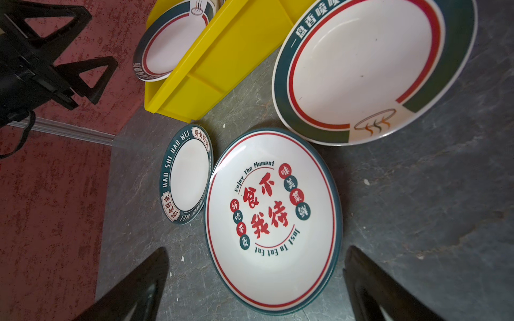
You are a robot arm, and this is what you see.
Input: Alignment to the yellow plastic bin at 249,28, two components please: lateral and vertical.
Output: 0.008 m left; 0.122 m up
Input: Find: distance between gripper tips and the top plate at 172,34.
Output: 0.407 m
Input: Range to the yellow plastic bin?
Output: 0.230 m
